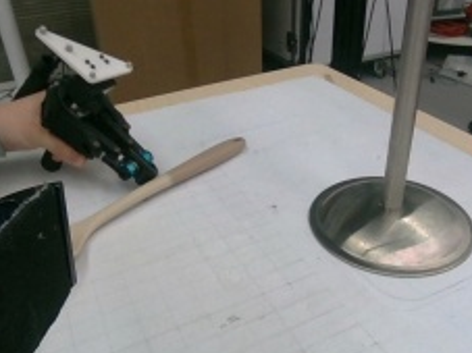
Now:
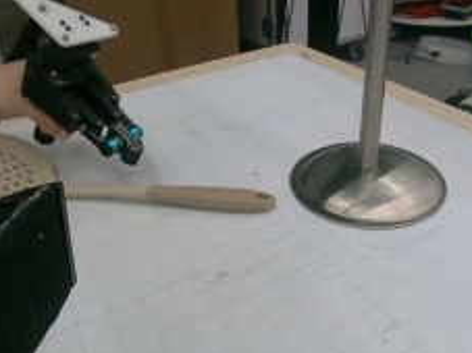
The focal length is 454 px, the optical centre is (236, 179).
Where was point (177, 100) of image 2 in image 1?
[197, 121]
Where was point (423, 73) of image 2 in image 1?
[448, 93]
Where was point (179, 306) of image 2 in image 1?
[187, 352]
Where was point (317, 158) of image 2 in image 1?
[337, 193]
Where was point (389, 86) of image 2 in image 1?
[418, 116]
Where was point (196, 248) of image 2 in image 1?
[208, 286]
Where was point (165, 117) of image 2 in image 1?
[183, 139]
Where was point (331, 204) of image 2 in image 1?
[351, 245]
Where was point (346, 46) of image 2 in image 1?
[370, 63]
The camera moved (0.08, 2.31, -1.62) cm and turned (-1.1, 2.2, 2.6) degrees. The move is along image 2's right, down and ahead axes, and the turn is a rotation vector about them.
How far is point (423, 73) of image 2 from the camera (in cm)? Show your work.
Same point in image 1: (448, 93)
Lens distortion: small
With the camera's turn undone = (448, 93) rotated by (1.1, -2.2, -2.6) degrees = (424, 76)
Disparity in y = 76 − 73 = 3 px, too small to triangulate
Depth by eye ≈ 253.7 cm
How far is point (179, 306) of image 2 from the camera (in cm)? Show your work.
Same point in image 1: (187, 352)
Lens distortion: small
With the camera's turn undone = (187, 352) rotated by (1.1, -2.2, -2.6) degrees = (177, 345)
Disparity in y = 345 − 306 = 39 px
Pixels from centre = 345 − 179 = 166 px
Depth = (focal length × move down − pixels from centre × move ahead) / disparity = (454 × 2.31 − 166 × (-1.62)) / 39 = (1048.74 − (-268.92)) / 39 = 1317.66 / 39 = 33.8 cm
